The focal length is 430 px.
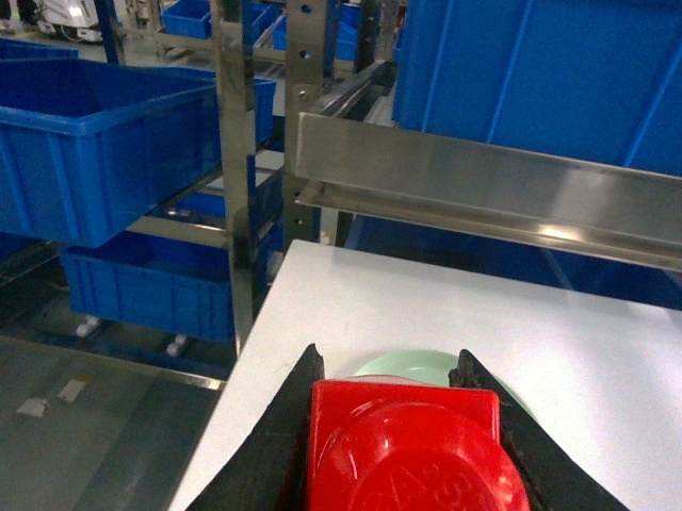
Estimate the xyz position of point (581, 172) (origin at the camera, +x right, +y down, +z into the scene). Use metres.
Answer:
(0.230, -0.091, 0.425)

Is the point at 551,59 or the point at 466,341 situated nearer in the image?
the point at 551,59

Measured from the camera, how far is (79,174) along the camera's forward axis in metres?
0.502

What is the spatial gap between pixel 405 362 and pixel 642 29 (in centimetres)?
36.2

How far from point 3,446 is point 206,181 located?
2.705 ft

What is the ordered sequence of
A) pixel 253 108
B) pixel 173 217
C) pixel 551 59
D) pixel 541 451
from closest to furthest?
pixel 541 451 → pixel 551 59 → pixel 253 108 → pixel 173 217

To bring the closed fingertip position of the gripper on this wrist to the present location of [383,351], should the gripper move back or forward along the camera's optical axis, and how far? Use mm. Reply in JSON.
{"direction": "forward", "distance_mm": 336}

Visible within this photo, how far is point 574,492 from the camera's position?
0.062 meters

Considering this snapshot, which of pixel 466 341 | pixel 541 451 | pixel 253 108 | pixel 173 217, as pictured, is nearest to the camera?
pixel 541 451

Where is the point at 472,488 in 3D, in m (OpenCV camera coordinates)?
(0.020, 0.037, 0.070)

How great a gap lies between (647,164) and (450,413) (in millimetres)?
465

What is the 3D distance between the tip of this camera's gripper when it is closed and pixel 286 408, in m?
0.034

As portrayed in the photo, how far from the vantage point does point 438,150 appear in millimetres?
434

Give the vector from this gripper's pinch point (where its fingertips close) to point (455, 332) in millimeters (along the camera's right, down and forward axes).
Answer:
(107, 53, 369)

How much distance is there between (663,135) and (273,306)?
42.4cm

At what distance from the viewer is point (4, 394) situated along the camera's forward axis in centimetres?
113.5

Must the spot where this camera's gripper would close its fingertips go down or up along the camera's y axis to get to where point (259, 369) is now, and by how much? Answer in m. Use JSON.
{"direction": "down", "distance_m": 0.078}

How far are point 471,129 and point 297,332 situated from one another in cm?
27.3

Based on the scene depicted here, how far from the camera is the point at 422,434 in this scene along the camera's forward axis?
0.209 ft

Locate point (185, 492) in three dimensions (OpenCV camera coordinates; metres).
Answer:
(-0.121, 0.168, 0.311)

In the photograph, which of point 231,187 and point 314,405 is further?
point 231,187

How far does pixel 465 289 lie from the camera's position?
1.744ft

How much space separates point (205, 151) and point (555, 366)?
0.728 meters

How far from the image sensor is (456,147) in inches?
16.90

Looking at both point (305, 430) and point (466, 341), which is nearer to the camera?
point (305, 430)

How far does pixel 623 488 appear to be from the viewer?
35.6 centimetres

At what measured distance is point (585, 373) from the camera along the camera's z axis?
44.9cm
